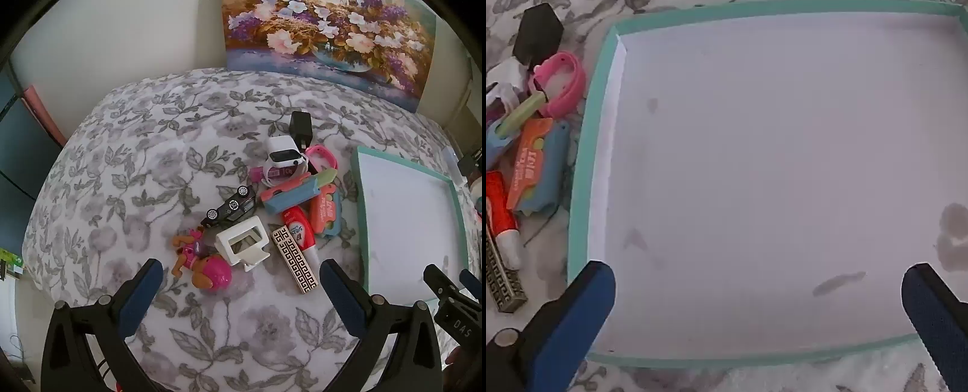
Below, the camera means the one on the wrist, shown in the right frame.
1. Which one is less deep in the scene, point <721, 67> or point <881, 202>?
Point <881, 202>.
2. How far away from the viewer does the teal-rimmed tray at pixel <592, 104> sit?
8.5 inches.
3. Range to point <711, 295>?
7.5 inches.
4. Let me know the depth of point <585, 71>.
10.3 inches.
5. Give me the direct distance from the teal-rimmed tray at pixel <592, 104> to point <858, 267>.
7.7 inches.
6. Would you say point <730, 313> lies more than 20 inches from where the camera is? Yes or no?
No.
